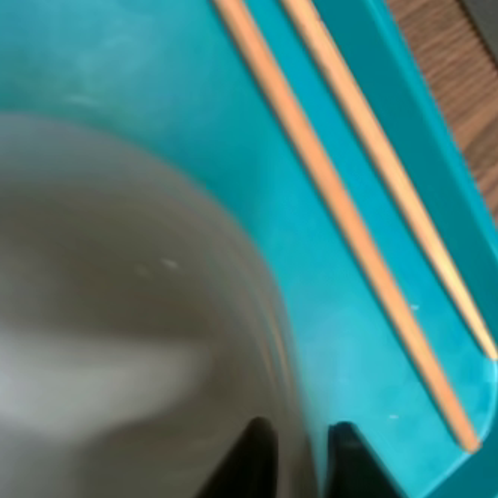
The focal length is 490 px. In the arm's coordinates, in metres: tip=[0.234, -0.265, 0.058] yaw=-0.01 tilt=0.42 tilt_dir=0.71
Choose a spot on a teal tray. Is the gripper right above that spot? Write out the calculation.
Teal tray: at (124, 65)
Where the gripper would land: (235, 338)
Gap right in the image: about -0.029 m
Gap up in the image: about 0.080 m
Image right, in the arm's axes = (cos(yaw), sin(yaw)) = (cos(-0.01), sin(-0.01)) = (1.000, -0.010)
Image up, in the arm's axes = (-sin(yaw), cos(yaw)) = (0.010, 1.000)
Move = gap right * image right + gap up * image up = -0.029 * (1.000, -0.010) + 0.080 * (0.010, 1.000) = (-0.028, 0.080) m
Target = tip + move = (0.234, -0.265) + (-0.028, 0.080) = (0.206, -0.185) m
Distance to move = sqrt((-0.028)^2 + 0.080^2) = 0.085 m
Lined up (within 0.02 m)? 0.085 >= 0.02, so no
